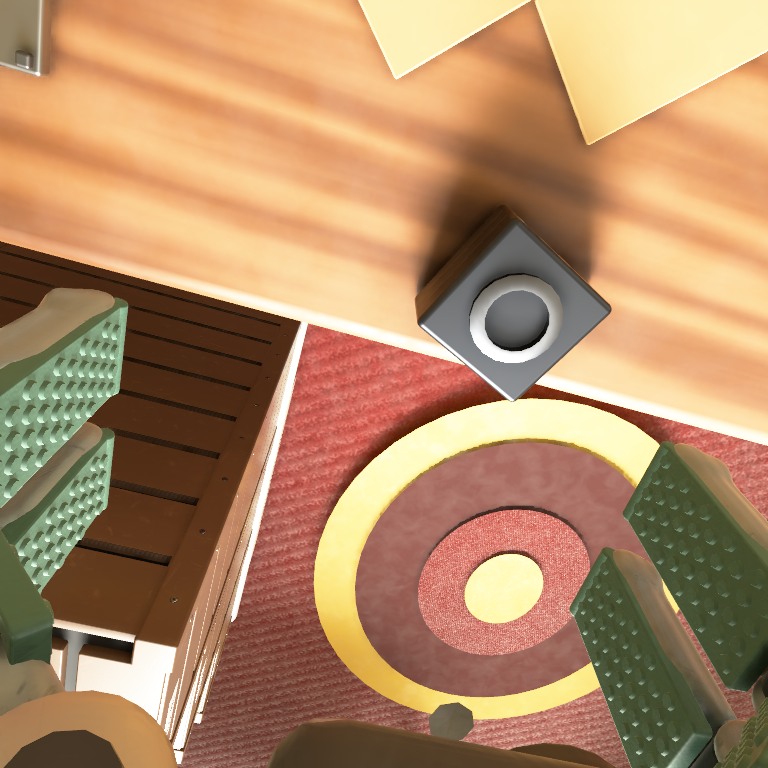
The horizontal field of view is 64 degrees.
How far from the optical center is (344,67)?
33.2 cm

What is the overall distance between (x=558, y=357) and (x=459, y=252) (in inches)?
3.35

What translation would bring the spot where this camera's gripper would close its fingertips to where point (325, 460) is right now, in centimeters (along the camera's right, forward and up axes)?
(-12.9, 123.0, -15.2)

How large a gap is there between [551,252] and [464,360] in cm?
7.6

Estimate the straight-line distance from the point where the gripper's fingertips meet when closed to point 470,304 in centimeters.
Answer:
22.0

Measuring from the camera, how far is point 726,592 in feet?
0.334

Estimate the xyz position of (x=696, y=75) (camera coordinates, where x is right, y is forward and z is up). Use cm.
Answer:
(16.7, 32.7, 16.5)

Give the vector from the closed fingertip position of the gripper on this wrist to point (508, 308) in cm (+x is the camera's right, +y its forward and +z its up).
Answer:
(7.1, 20.6, 6.2)

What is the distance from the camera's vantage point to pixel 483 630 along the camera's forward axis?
59.64 inches

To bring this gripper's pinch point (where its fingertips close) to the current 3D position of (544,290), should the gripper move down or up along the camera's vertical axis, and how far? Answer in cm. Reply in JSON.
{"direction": "up", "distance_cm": 7.0}

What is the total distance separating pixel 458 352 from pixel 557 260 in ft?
0.242

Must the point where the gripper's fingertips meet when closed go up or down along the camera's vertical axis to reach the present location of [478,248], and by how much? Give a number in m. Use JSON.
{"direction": "up", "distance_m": 0.094}

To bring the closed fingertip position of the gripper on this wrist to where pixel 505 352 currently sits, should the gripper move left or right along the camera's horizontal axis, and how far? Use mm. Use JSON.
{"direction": "right", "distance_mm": 71}

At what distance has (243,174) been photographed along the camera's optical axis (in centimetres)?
35.7

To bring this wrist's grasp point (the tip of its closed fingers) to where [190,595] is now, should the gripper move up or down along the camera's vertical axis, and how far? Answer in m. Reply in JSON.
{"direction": "down", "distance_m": 0.139}

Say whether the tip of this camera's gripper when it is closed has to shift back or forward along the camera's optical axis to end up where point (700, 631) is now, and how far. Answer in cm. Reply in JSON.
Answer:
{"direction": "back", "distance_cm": 2.9}

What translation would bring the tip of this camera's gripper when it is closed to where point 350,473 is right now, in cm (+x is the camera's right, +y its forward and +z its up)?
(-7.4, 124.4, -18.3)

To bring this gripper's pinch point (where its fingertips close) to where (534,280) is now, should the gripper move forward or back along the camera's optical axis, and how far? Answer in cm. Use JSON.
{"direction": "forward", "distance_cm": 19.4}

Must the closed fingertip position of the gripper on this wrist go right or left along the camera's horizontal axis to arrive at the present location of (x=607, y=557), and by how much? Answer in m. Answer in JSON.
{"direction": "right", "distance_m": 0.053}

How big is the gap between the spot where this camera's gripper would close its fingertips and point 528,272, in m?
0.227
